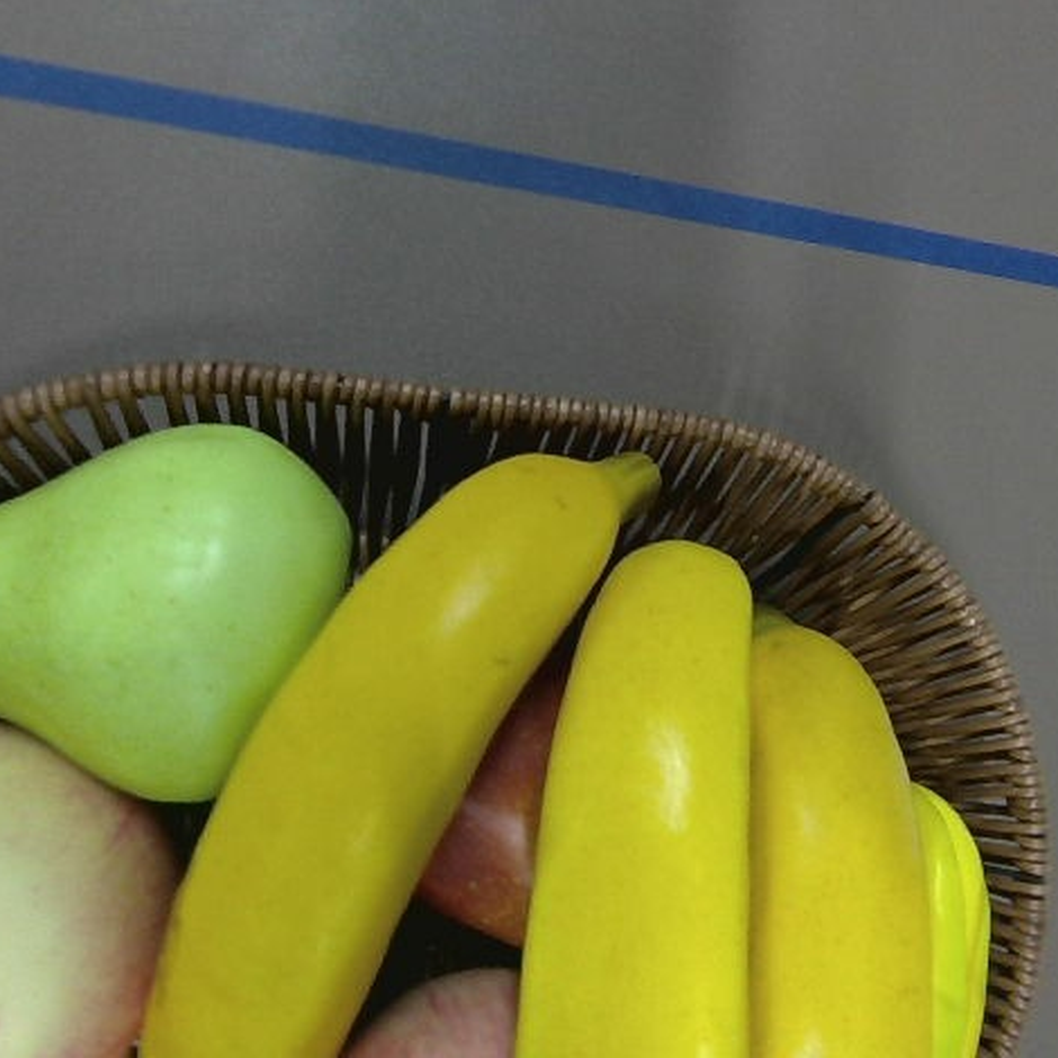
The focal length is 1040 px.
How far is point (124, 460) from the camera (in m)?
0.20
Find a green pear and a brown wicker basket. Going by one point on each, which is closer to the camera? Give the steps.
Green pear: pixel (124, 608), depth ≈ 18.6 cm
Brown wicker basket: pixel (827, 550), depth ≈ 26.9 cm
Depths: 18.6 < 26.9
Answer: green pear
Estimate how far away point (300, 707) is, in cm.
17.4
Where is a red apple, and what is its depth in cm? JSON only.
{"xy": [41, 872], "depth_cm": 18.6}
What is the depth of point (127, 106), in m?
0.26
